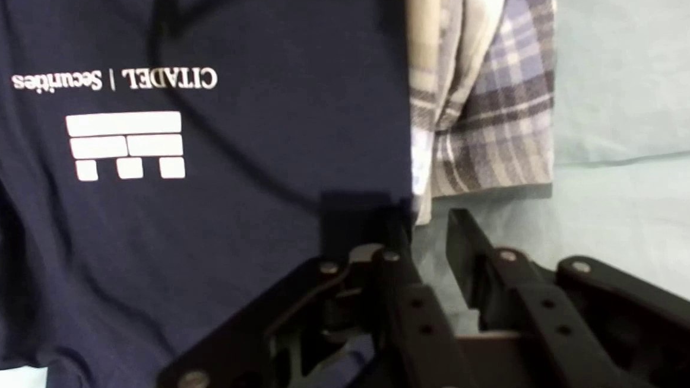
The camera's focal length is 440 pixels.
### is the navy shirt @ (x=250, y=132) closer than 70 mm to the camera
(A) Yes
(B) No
(B) No

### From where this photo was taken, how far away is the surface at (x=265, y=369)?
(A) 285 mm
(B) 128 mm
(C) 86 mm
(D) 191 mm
(C) 86 mm

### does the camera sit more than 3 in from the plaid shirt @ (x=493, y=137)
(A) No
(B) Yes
(B) Yes

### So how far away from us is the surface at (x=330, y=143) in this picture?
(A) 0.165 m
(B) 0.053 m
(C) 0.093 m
(A) 0.165 m

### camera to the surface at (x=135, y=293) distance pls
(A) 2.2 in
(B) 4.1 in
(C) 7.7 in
(C) 7.7 in

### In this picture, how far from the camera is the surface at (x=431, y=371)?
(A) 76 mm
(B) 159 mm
(A) 76 mm

